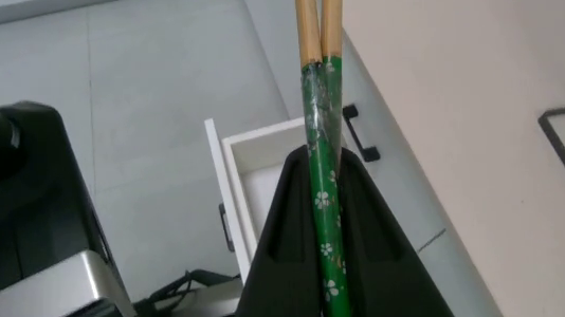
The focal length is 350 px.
From where this photo was taken, how far away is pixel (236, 212)? Report lengths in centimeters. Round it. 60 centimetres
From where this photo was taken, how far away is pixel (67, 239)? Report lengths in centimeters. Round it. 32 centimetres
From where this photo was taken, how far away is pixel (166, 22)? Report lengths in centimeters. Round it. 163 centimetres
From where this photo was taken, how far away is pixel (470, 56)? Report lengths in centimeters. Round it. 42 centimetres
From where this photo was taken, how far away is pixel (444, 142)? Report lengths in centimeters. Round it. 36 centimetres
